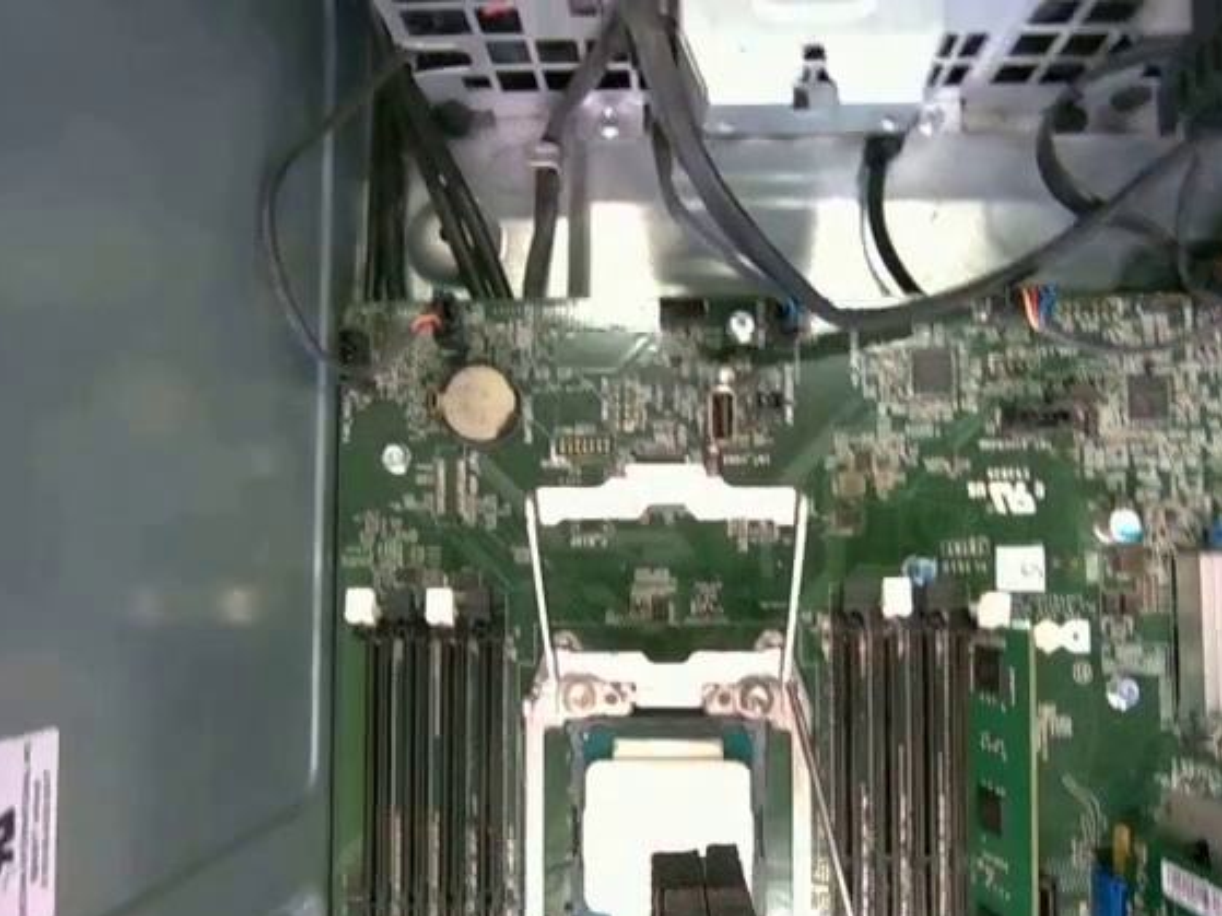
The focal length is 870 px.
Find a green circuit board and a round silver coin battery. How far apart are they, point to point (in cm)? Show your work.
Green circuit board: pixel (938, 438), depth ~ 23.4 cm
Round silver coin battery: pixel (475, 394), depth ~ 23.2 cm
Gap in the image plane ~ 12.5 cm
Depth gap = 23.4 - 23.2 = 0.2 cm
Straight-line distance = sqrt(gap in the image plane**2 + depth gap**2) = sqrt(12.5**2 + 0.2**2) = 12.5 cm
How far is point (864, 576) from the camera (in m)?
0.23
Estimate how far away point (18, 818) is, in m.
0.12
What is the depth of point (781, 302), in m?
0.23
